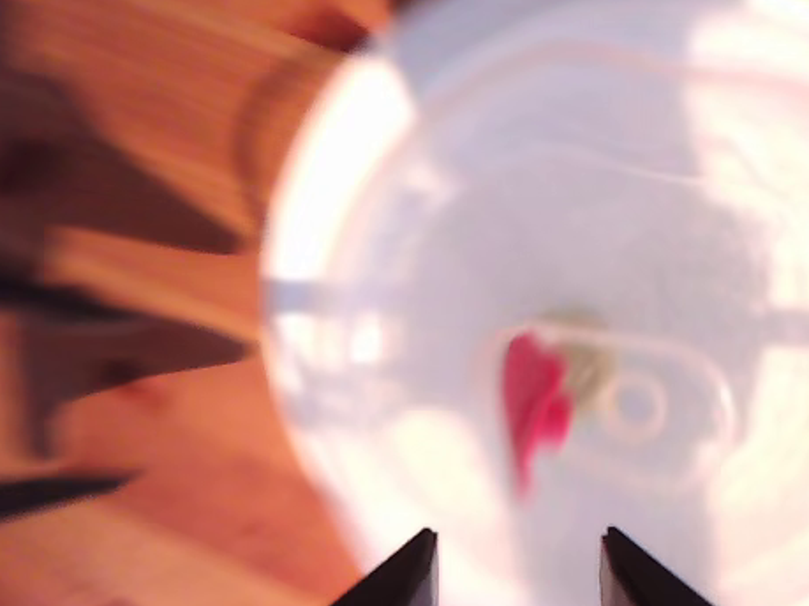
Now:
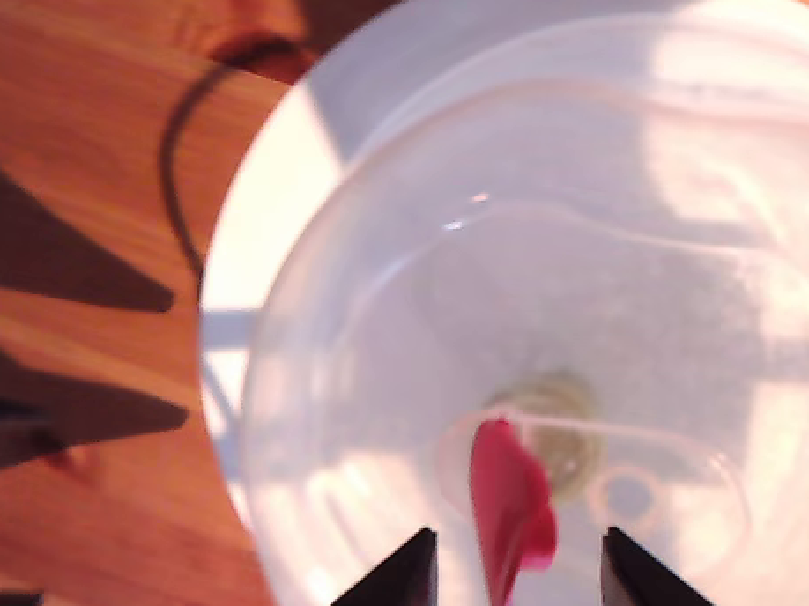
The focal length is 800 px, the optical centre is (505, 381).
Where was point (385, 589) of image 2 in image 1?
on the gripper
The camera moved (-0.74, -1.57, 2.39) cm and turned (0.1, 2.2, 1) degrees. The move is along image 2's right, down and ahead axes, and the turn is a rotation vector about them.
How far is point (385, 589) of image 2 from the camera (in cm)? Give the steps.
Match in image 1: it moves with the camera, so can't triangulate
Depth ≈ 10.6 cm
